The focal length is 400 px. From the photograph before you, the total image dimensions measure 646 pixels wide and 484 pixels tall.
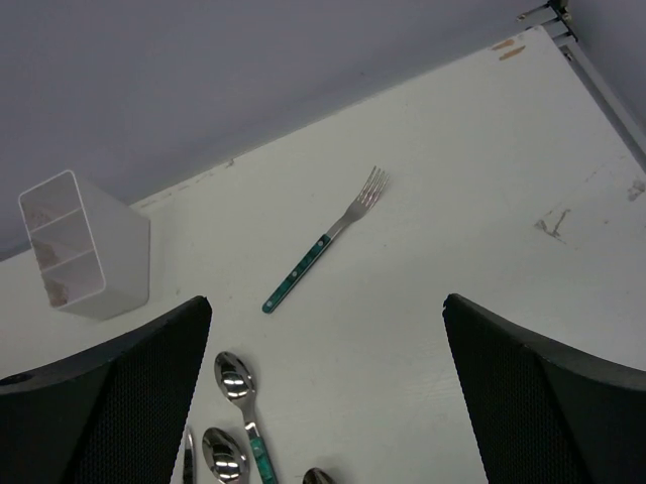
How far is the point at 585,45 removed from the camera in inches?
18.69

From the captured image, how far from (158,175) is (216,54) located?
9.27 inches

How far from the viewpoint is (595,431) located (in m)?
0.065

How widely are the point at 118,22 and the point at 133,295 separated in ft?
1.070

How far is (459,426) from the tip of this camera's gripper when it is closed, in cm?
27.1

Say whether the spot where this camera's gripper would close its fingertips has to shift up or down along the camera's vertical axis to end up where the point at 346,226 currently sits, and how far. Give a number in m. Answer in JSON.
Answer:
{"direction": "up", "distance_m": 0.044}

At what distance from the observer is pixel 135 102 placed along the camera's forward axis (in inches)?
20.61

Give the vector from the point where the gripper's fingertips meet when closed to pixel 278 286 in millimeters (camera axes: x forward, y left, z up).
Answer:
(327, 62, -28)

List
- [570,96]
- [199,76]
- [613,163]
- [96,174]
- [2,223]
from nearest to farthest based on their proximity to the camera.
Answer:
[613,163], [570,96], [199,76], [96,174], [2,223]

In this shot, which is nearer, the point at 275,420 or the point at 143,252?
the point at 275,420

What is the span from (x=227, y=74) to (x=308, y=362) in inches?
14.75

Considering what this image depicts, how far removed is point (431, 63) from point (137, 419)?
1.820ft

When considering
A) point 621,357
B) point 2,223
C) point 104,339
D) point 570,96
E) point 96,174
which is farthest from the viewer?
point 2,223

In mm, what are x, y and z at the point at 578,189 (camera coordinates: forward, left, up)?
(391, -247, 59)

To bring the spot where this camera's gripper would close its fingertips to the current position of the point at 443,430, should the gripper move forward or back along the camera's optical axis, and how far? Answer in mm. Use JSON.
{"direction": "forward", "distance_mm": 205}

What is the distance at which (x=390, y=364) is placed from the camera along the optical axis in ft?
1.291

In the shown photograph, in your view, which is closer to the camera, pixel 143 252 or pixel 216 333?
pixel 216 333

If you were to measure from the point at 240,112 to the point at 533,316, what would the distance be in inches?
17.91

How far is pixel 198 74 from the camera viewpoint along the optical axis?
1.653ft

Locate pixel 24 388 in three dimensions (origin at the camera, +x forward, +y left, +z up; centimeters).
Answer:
(6.6, 5.2, -2.4)

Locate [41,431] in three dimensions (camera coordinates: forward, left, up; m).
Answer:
(0.063, 0.046, -0.029)

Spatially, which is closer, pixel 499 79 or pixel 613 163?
pixel 613 163

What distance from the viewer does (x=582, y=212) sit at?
38.2 cm

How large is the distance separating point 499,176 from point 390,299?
0.178 metres

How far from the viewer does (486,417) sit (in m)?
0.111

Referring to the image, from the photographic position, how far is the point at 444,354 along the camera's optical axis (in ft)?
1.241

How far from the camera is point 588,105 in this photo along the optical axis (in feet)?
1.385
